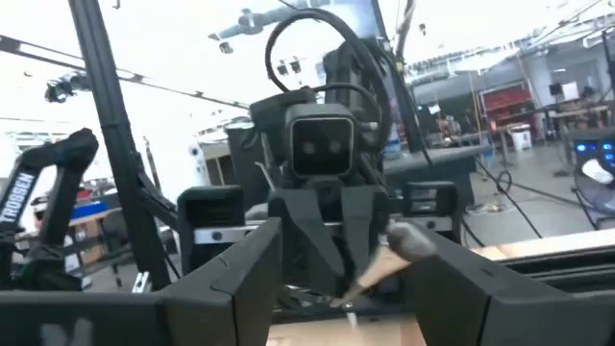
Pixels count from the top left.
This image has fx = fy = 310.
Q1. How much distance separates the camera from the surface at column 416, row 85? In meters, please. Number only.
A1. 4.191

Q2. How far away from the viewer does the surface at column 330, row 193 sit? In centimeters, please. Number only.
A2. 19.6

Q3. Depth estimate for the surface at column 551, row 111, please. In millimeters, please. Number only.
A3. 3826

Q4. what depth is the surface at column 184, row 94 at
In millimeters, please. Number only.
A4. 3755

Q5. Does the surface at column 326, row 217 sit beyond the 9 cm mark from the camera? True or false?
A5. True

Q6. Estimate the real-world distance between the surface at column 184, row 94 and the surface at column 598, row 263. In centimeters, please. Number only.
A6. 400.0

